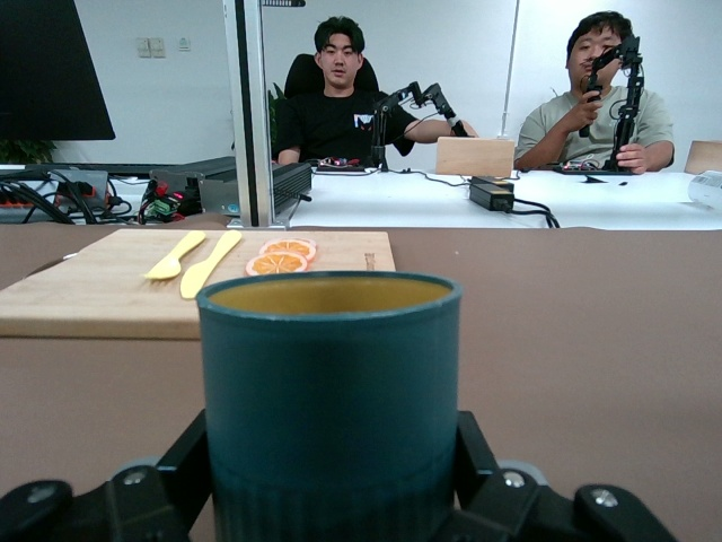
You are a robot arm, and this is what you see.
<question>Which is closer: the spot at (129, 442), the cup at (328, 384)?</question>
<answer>cup at (328, 384)</answer>
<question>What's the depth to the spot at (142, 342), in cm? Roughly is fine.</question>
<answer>31</answer>
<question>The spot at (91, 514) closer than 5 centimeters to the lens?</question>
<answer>No</answer>
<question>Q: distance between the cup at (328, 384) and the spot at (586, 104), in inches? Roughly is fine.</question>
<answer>56</answer>
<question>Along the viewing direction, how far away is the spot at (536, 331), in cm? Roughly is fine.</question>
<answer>33</answer>
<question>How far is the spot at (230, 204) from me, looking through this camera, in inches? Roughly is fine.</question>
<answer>27</answer>
